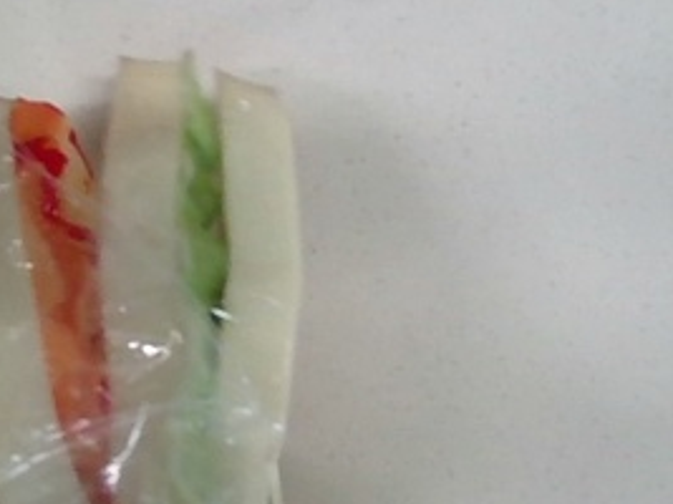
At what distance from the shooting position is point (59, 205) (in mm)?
147

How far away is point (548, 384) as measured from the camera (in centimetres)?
20.2

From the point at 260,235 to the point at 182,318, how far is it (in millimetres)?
22

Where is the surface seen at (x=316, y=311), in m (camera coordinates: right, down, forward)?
(-0.004, 0.011, 0.193)

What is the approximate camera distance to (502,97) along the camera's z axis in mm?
188

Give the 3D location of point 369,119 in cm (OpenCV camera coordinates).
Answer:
(0.6, -2.5, 18.6)

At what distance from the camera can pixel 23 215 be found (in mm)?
144

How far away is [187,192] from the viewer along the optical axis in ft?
0.506

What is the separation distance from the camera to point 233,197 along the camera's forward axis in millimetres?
156

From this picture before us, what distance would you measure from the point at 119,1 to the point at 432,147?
0.065 metres

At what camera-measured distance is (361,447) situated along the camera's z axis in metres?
0.201

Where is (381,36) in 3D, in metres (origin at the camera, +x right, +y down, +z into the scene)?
(0.008, -0.040, 0.183)

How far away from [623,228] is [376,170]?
5.0cm

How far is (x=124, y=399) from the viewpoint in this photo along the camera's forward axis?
0.131m

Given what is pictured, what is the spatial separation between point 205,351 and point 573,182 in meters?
0.088

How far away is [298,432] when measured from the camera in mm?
198

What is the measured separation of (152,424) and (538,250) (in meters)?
0.095

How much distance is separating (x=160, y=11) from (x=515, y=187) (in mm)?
75
